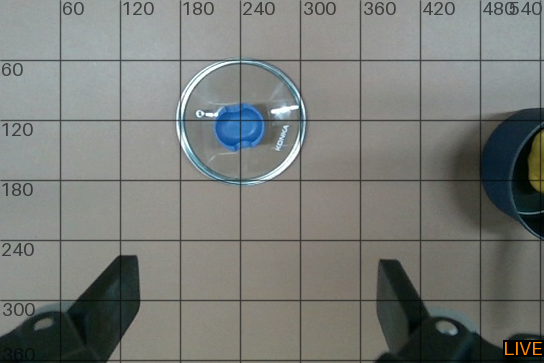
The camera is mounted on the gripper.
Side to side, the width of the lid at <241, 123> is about seven inches.
